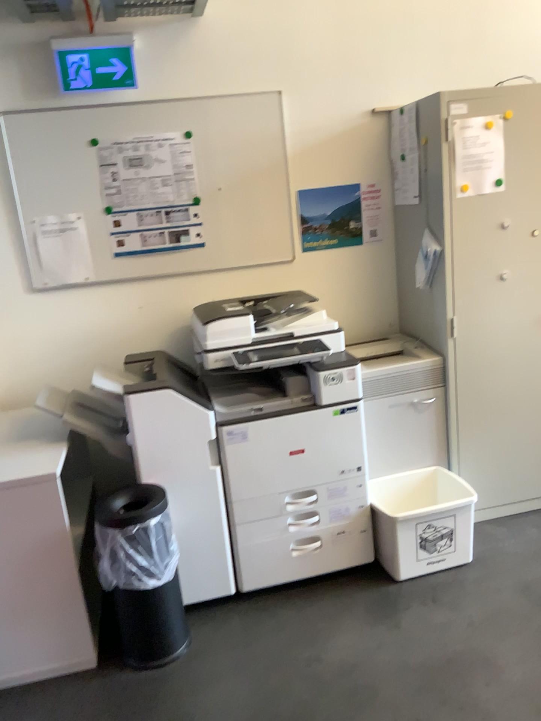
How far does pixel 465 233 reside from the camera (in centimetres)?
251

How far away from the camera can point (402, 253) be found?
284 centimetres

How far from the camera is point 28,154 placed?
2510 millimetres

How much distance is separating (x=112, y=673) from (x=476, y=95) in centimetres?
257

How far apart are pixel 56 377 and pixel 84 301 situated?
0.38m

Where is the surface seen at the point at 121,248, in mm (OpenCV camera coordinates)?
(-662, -469, 2676)

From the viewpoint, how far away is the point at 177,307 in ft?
9.22

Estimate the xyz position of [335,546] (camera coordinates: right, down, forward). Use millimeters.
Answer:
(273, 803, 2477)

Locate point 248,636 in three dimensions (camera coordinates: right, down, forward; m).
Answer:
(-0.08, 1.06, 2.23)

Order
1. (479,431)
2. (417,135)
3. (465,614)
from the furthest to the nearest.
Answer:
1. (479,431)
2. (417,135)
3. (465,614)

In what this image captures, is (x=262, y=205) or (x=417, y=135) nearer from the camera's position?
(x=417, y=135)

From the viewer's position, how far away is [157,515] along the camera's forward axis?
81.9 inches

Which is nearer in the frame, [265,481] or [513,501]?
[265,481]

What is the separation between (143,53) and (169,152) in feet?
1.33

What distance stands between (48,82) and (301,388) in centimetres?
164

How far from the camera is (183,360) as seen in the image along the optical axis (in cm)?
274

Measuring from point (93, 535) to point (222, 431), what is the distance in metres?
0.58

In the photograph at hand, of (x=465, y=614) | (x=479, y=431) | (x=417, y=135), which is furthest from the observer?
(x=479, y=431)

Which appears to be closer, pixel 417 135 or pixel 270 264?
pixel 417 135

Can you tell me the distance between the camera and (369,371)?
2.48 m

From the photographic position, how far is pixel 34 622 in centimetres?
206

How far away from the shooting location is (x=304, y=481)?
2367mm

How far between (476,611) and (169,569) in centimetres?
115
